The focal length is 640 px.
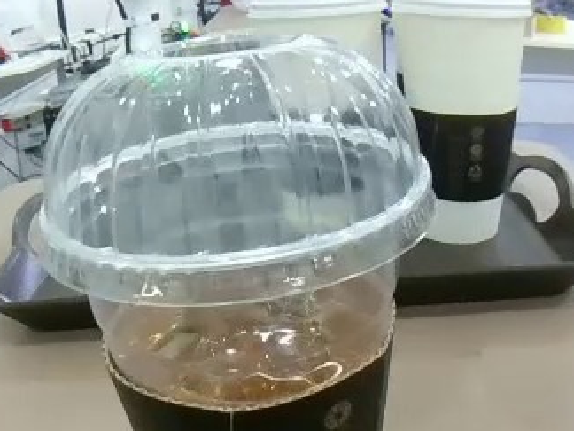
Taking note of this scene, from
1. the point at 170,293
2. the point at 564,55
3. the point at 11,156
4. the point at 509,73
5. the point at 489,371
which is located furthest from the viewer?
the point at 11,156

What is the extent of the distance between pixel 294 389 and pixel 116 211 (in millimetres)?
51

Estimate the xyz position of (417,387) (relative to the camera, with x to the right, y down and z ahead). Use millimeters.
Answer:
(63, 82, 298)

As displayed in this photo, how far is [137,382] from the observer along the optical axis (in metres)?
0.137

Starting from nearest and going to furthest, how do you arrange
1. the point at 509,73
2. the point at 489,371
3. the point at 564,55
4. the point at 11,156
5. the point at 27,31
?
1. the point at 489,371
2. the point at 509,73
3. the point at 564,55
4. the point at 27,31
5. the point at 11,156

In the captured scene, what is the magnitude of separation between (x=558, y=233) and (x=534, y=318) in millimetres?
96

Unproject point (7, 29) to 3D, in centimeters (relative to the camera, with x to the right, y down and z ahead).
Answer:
(-100.7, -70.6, 213.6)

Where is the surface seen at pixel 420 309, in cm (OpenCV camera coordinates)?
(7.7, 5.3, 36.3)

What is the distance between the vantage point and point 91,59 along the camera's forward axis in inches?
96.88

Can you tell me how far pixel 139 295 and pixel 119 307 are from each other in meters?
0.013

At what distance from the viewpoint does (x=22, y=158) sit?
2708 mm

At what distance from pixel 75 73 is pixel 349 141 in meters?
2.452

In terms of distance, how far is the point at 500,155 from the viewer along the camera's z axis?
0.400 metres

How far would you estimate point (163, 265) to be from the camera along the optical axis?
112mm

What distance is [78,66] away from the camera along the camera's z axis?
94.00 inches

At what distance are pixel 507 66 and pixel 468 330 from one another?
0.539 feet

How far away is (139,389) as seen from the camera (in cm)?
13.7

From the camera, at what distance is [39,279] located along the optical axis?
0.415 meters

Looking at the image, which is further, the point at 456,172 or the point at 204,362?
the point at 456,172

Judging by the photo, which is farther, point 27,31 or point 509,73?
point 27,31

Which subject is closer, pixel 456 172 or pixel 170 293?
pixel 170 293

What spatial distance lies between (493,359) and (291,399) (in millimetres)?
213

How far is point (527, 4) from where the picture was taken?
0.361 metres
